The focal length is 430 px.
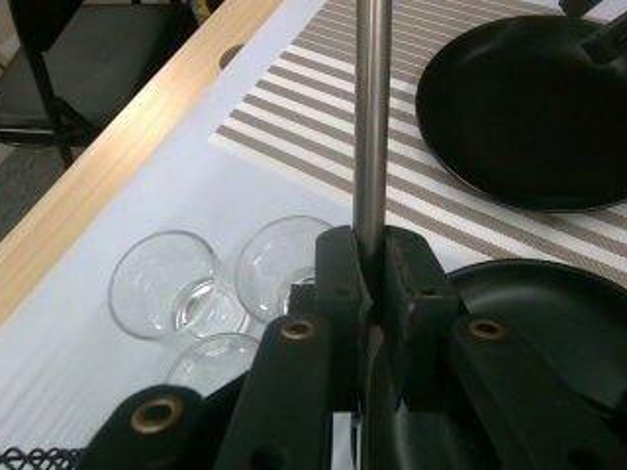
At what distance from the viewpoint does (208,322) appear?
33.5 cm

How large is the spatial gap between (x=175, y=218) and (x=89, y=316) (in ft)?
0.359

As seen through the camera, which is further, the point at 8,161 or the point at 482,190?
the point at 8,161

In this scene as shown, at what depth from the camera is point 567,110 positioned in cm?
36.1

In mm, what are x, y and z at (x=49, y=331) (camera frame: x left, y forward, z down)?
(223, 364, 82)

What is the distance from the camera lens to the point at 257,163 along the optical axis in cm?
40.4

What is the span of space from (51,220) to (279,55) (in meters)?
0.294

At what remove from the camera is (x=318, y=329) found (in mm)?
72

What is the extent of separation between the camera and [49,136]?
85.9cm

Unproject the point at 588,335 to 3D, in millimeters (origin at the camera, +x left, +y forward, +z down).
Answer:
(-180, 270, 66)

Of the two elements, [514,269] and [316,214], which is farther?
[316,214]

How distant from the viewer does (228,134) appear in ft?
1.397

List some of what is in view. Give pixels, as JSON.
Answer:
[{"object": "slim metal utensil handle", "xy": [373, 108]}]

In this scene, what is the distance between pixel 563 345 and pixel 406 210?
0.151m

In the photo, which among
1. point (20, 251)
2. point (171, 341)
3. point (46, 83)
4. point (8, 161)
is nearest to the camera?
point (171, 341)

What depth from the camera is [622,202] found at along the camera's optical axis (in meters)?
0.300

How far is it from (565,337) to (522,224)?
0.097m

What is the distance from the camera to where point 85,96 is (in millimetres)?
850
